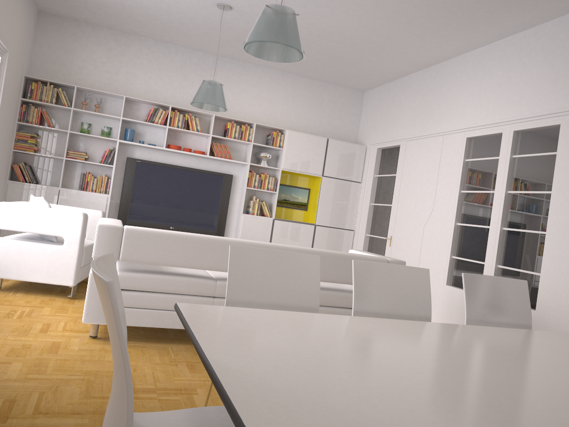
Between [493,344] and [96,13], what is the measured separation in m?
6.84

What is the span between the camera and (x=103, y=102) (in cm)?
738

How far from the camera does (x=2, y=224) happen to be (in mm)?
4610

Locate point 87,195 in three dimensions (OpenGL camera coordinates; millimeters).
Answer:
(-2825, 111, -7064)

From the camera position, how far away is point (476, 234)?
576 cm

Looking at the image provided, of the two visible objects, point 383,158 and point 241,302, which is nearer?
point 241,302

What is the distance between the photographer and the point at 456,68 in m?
6.49

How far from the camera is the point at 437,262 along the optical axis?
6282mm

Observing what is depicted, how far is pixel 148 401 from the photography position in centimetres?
267

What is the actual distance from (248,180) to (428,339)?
6.22m

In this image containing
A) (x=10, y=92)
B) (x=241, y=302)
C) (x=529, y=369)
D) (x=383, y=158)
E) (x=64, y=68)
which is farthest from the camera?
(x=383, y=158)

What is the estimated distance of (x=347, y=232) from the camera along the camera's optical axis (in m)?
8.43

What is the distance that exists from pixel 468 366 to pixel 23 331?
3.21m

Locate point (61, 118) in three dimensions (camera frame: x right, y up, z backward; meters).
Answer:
(-3.26, 1.24, -7.19)

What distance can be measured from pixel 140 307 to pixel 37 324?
0.84 m

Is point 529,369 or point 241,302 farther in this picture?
point 241,302

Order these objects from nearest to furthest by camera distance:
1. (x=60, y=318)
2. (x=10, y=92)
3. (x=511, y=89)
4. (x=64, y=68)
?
1. (x=60, y=318)
2. (x=511, y=89)
3. (x=10, y=92)
4. (x=64, y=68)

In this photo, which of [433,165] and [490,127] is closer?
[490,127]

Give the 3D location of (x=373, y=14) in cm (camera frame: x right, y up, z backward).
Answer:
(101, 215, -560)

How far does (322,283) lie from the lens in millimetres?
4521

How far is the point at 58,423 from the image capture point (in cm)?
228

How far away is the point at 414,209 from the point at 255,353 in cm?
590

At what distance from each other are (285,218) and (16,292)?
14.8 ft
